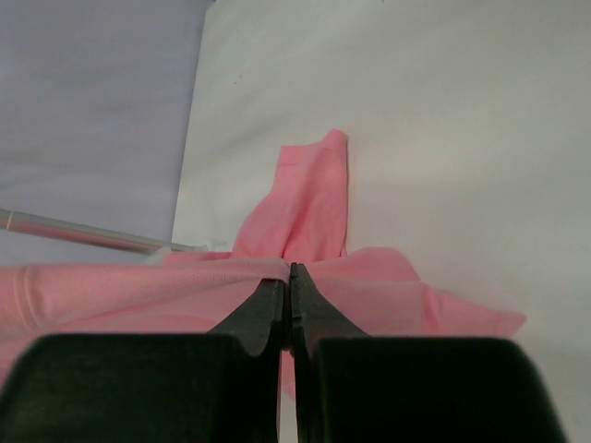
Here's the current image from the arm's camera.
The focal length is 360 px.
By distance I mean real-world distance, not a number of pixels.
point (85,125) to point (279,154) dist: 41.5 cm
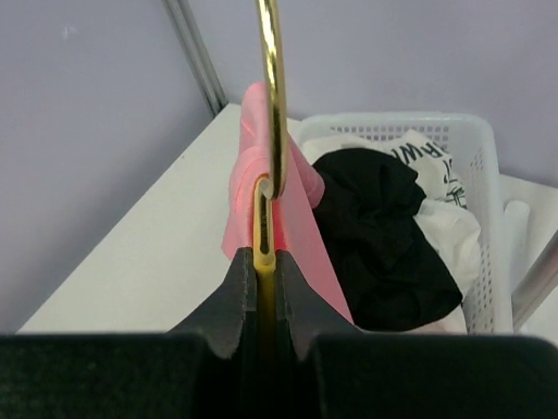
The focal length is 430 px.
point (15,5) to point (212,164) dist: 36.6 cm
